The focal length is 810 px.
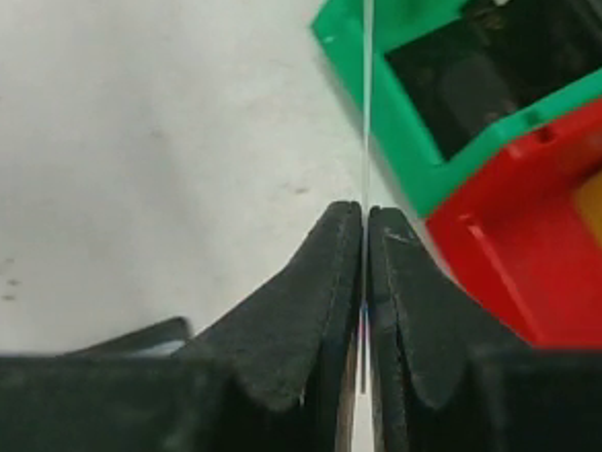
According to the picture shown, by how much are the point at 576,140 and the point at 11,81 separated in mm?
307

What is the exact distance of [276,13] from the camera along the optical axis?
45.0 centimetres

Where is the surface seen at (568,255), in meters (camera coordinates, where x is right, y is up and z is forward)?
(0.129, -0.015, 0.386)

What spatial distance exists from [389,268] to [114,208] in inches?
13.16

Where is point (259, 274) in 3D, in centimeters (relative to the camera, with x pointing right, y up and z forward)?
(-1.9, -2.3, 40.8)

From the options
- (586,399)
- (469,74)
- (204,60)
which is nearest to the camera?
(586,399)

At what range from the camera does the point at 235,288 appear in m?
0.408

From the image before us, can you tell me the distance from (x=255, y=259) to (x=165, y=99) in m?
0.104

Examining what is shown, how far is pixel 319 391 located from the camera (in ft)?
0.248

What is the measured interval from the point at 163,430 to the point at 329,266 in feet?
0.257

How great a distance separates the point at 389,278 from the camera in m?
0.109

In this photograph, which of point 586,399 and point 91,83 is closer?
point 586,399

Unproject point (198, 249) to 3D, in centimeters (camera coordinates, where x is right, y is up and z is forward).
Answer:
(-5.1, -1.1, 41.6)

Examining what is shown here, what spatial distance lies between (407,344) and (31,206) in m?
0.380

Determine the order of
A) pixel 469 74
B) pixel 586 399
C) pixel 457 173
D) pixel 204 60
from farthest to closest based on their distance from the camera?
pixel 204 60 > pixel 469 74 > pixel 457 173 > pixel 586 399

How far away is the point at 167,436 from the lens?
3.6 centimetres

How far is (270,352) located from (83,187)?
1.208 feet

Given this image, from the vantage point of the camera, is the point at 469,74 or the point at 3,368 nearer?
the point at 3,368

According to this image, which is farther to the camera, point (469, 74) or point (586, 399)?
point (469, 74)

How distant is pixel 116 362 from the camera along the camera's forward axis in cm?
3.5

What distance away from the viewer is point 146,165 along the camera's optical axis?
17.03 inches

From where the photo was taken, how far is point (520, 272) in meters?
0.386

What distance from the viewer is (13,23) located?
18.48 inches
